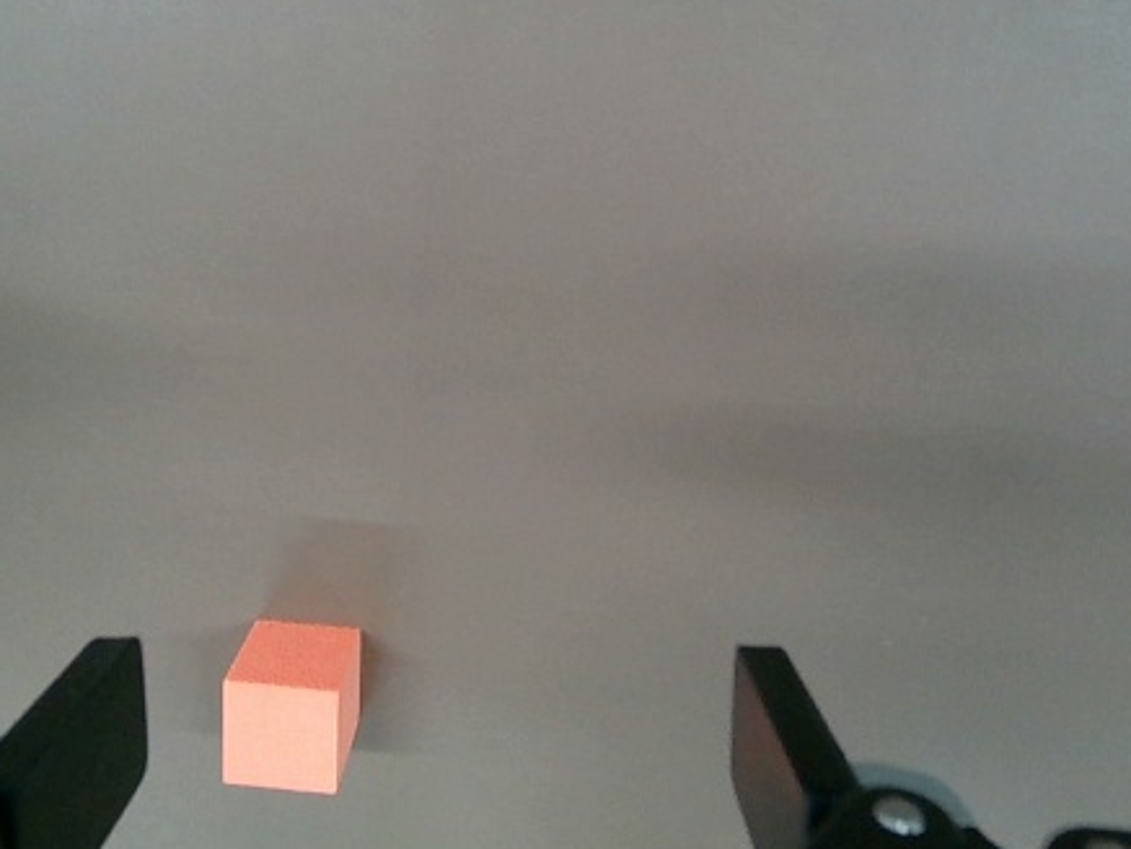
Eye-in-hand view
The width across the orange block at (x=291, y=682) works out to 7.2 centimetres.
